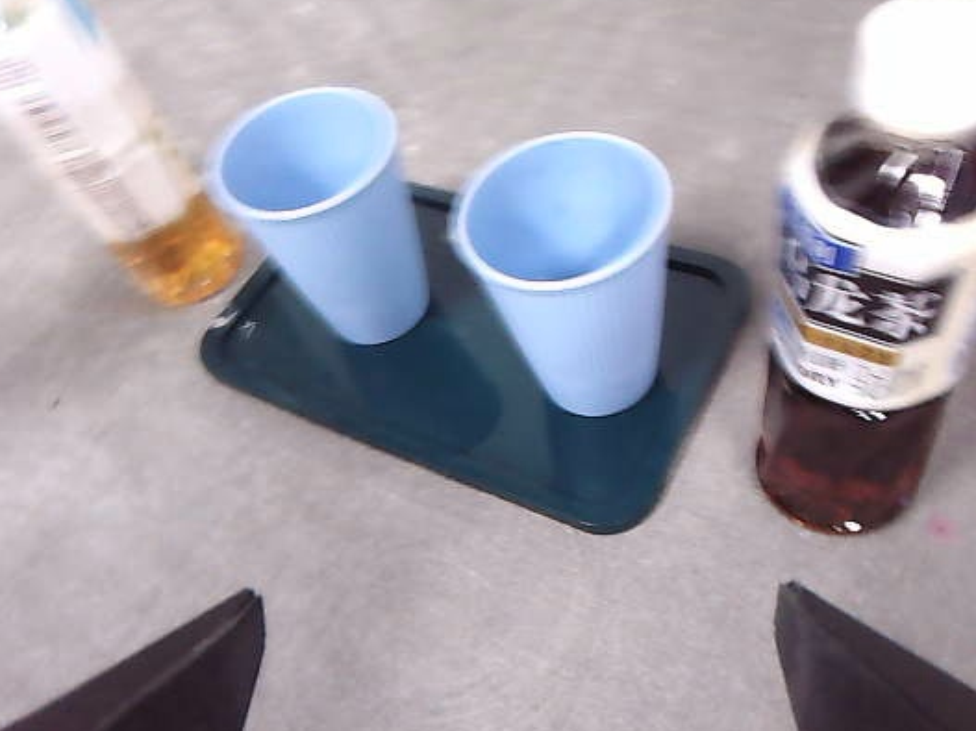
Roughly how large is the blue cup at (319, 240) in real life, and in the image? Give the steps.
True size: about 11.9 cm
Endpoints: (290, 92), (339, 335)
Size in the image = sqrt((339 - 290)^2 + (335 - 92)^2) = 248 px
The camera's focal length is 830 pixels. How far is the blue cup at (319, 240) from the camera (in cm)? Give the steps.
Distance from the camera = focal length * true size / size in the image = 830 * 11.9 / 248 = 39.8 cm
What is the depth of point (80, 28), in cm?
36.8
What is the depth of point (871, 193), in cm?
21.0
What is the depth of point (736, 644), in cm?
33.0
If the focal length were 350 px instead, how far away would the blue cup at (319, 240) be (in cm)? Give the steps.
Distance from the camera = focal length * true size / size in the image = 350 * 11.9 / 248 = 16.8 cm
